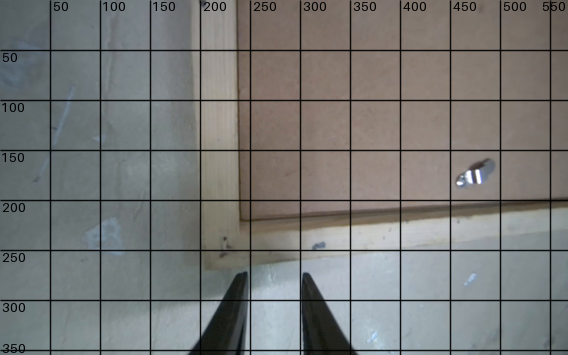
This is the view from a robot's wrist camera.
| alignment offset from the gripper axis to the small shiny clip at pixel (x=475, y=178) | right by 5 inches, up by 1 inch |
